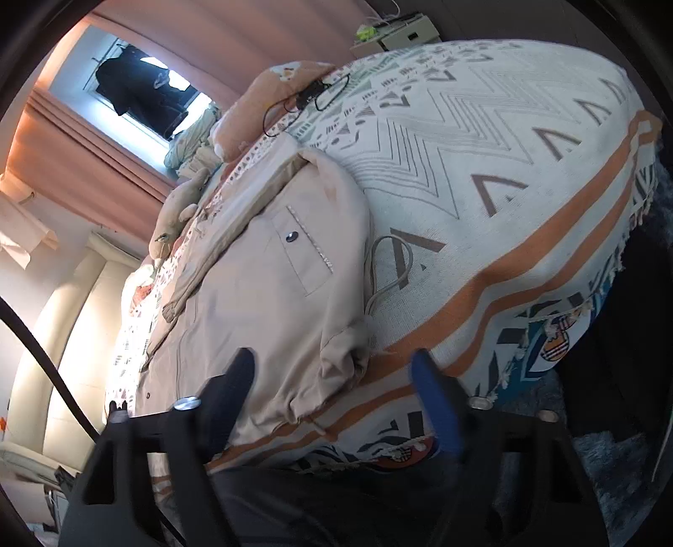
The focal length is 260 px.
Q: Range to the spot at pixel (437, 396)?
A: 7.9cm.
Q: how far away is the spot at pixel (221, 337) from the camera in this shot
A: 31.4cm.
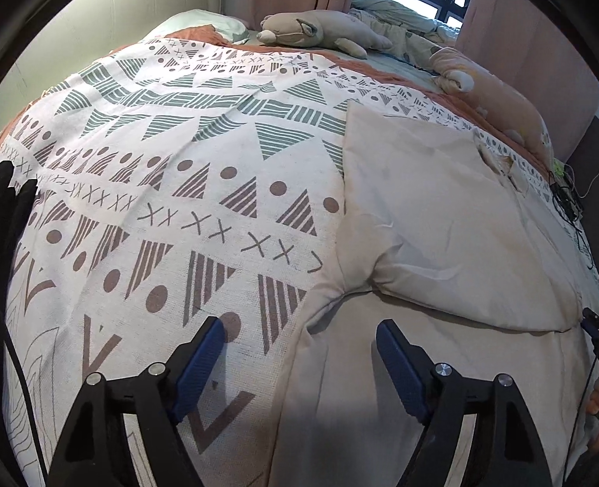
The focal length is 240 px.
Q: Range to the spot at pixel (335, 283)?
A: 12.7cm.
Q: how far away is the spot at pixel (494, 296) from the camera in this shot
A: 14.8cm.
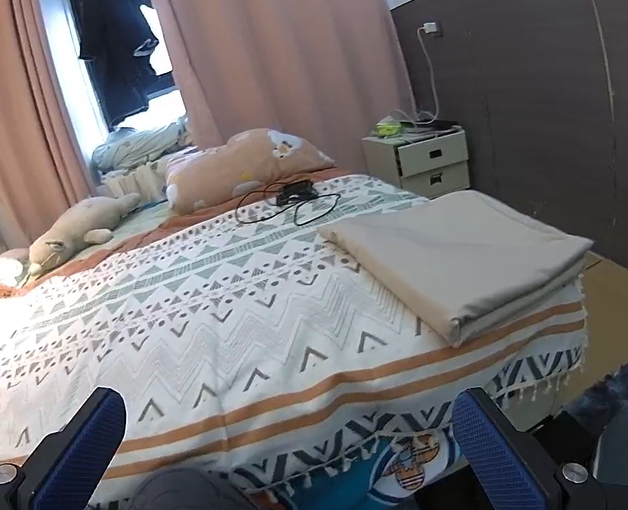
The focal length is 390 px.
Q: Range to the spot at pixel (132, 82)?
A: 204.8cm.
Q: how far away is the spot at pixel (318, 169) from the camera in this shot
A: 152.8cm.
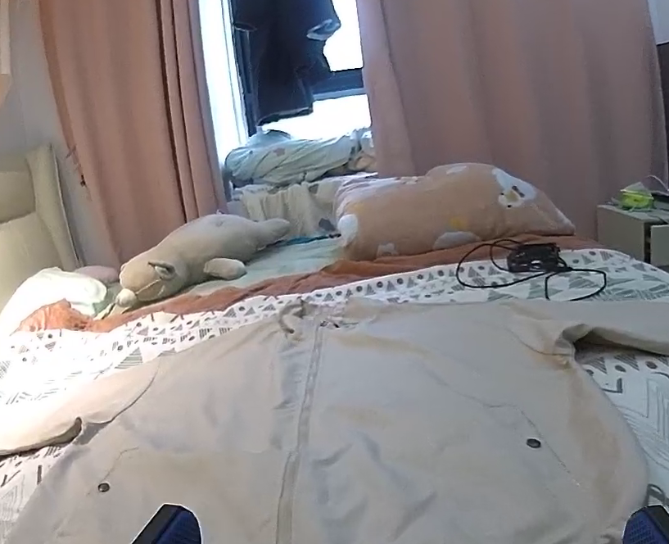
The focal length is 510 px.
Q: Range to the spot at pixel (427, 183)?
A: 147.1cm.
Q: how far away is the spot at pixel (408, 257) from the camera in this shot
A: 135.1cm.
